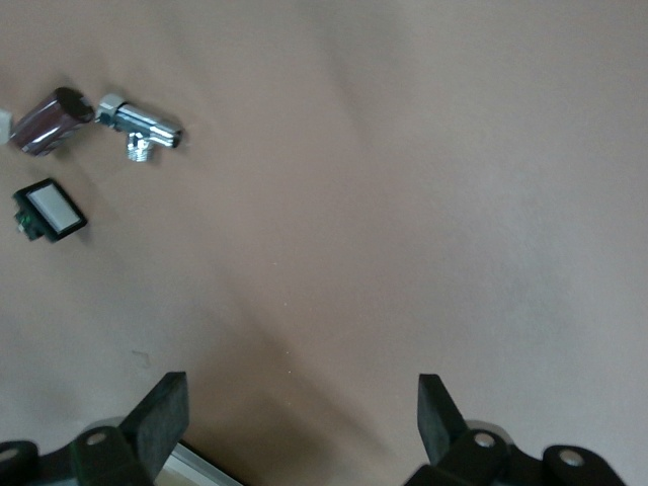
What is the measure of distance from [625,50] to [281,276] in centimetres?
28.1

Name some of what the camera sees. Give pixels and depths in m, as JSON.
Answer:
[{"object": "white-faced switch", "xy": [50, 211], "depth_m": 0.335}, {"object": "chrome fitting", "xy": [140, 126], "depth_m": 0.285}]

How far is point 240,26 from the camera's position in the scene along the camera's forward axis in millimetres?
259

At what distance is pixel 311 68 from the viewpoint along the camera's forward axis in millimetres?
262

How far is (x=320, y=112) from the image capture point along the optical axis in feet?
0.899

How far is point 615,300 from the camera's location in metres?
0.294

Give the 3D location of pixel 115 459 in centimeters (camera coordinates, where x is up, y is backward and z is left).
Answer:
(-5.3, -9.7, 5.3)

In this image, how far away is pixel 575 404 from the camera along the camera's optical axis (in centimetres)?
34.7

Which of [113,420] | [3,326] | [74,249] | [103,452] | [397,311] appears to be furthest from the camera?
[113,420]

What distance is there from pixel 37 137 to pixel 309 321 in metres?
0.265

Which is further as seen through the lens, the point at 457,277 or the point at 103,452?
the point at 457,277

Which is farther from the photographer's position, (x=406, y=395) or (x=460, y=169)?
(x=406, y=395)

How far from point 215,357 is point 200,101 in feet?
0.851

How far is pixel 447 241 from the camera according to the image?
29.9 cm

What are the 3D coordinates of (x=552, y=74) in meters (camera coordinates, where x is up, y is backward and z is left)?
(0.105, -0.235, -0.136)

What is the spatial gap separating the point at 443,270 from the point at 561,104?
0.138 meters

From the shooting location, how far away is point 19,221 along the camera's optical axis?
0.357m

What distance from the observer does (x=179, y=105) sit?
29.3 centimetres
